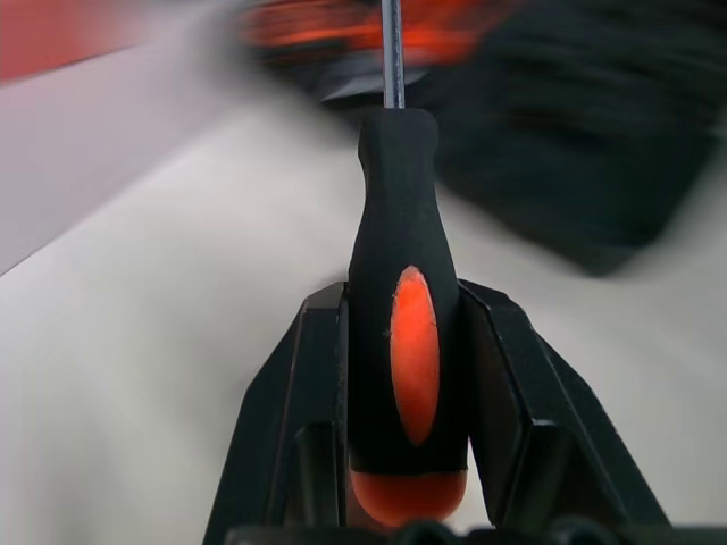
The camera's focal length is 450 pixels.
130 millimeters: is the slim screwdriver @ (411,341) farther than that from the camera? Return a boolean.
false
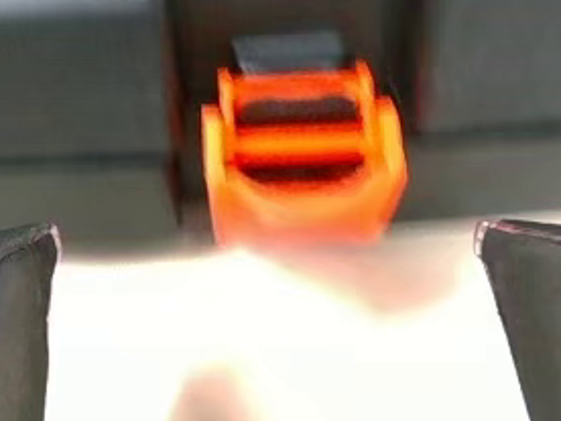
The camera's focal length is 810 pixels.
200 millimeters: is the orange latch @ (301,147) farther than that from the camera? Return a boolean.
false
